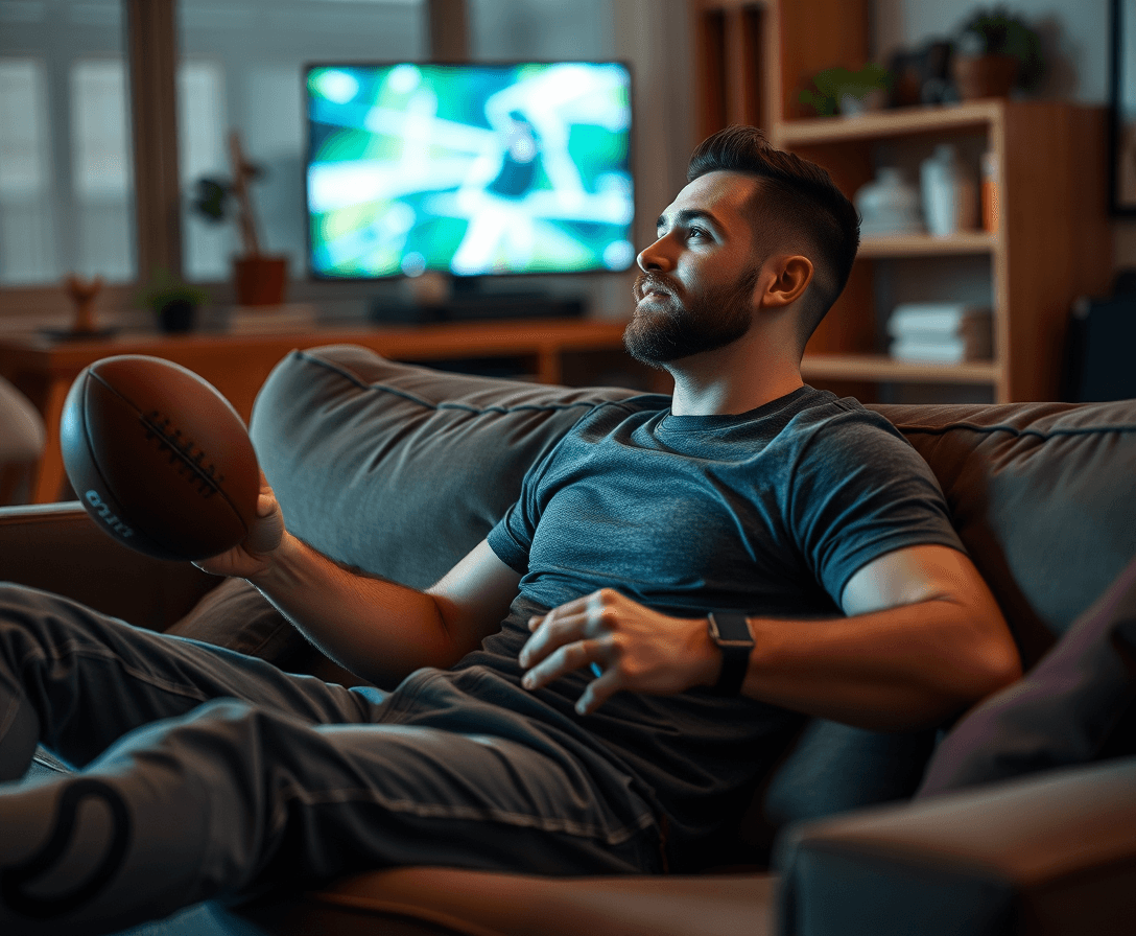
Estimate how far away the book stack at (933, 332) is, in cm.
356.2
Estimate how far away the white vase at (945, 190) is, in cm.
357.0
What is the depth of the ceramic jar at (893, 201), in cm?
370.3
